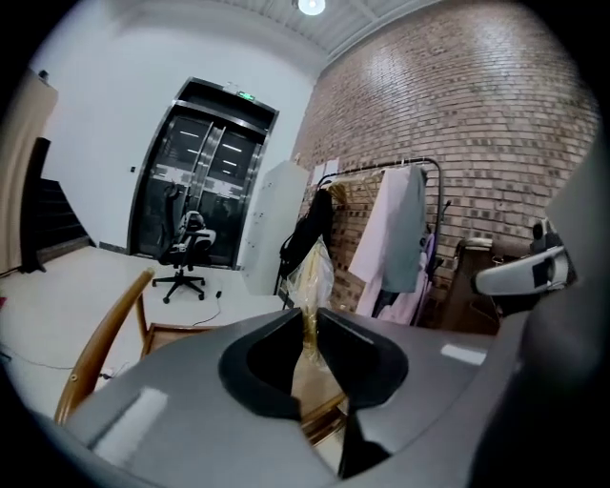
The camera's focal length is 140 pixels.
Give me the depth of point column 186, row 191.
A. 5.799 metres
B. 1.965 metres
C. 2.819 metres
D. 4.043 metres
B
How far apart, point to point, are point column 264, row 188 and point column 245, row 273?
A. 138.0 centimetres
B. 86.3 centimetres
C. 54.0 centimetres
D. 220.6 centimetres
A
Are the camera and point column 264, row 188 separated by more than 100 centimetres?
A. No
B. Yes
B
